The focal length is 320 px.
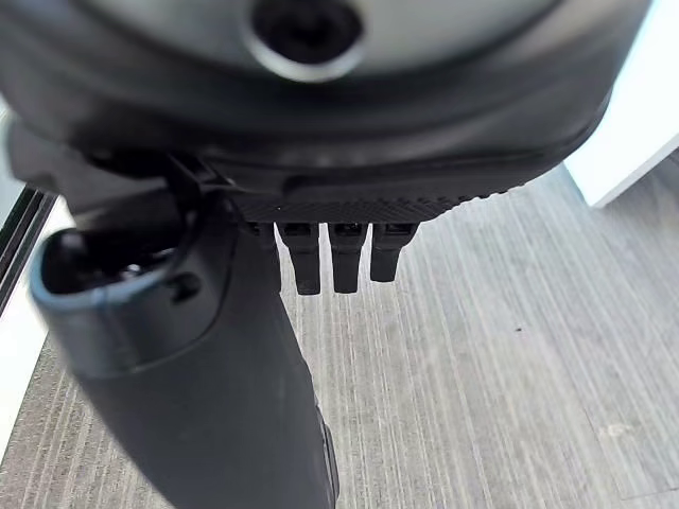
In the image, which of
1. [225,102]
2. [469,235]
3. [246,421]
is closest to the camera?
[225,102]

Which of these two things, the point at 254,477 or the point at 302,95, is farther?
the point at 254,477

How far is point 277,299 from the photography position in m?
0.082

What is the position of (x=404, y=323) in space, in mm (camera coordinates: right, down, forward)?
(119, 105, 577)

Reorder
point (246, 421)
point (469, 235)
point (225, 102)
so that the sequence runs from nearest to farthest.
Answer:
1. point (225, 102)
2. point (246, 421)
3. point (469, 235)

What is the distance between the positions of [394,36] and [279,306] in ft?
0.200

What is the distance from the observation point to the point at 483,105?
0.049 m

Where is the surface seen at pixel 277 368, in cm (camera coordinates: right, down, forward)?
(-1.5, 2.5, 7.8)

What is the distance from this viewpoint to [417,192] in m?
0.065

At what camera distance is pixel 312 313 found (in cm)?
56.1

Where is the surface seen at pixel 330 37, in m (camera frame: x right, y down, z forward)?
(-0.001, -0.029, 0.041)

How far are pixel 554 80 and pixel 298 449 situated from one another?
0.102m

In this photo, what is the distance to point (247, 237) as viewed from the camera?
0.068m

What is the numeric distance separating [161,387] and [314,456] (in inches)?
2.59

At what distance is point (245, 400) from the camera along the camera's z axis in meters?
0.070

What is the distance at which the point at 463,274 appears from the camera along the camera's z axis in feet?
2.126

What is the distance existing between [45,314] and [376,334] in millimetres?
535

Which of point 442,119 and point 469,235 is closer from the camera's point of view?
point 442,119

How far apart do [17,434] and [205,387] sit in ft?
2.145

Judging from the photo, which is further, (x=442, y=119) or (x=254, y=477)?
(x=254, y=477)

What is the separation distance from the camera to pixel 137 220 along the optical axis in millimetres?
53

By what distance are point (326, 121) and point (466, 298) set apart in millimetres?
630

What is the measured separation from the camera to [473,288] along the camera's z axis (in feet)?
2.084
